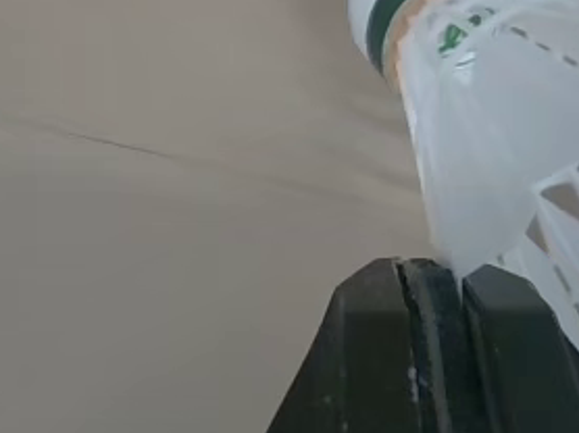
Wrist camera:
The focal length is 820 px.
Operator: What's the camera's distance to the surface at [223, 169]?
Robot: 12.7 cm, roughly.
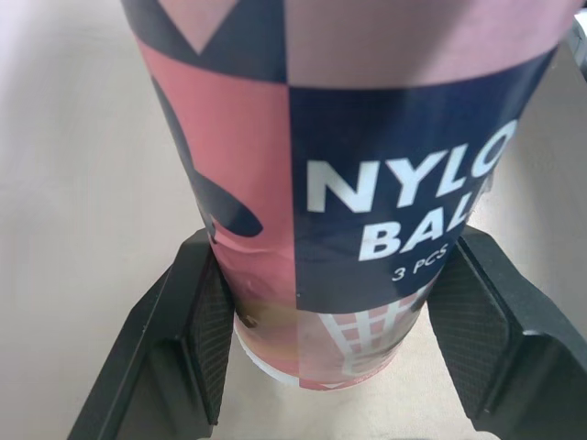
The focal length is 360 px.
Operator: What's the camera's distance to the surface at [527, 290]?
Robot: 6.1 cm, roughly.
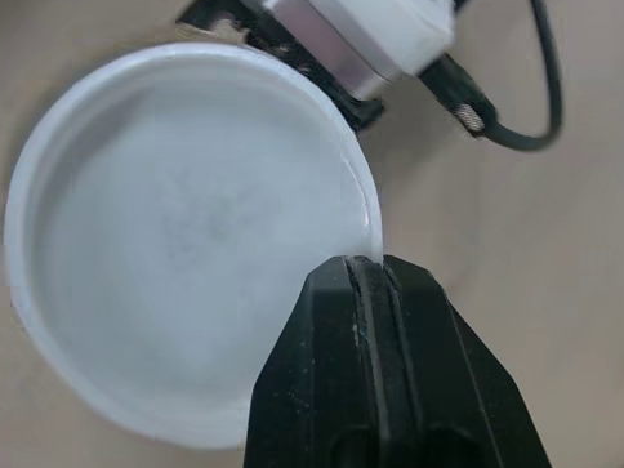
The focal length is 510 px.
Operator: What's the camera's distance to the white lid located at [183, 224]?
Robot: 10.2 cm, roughly.
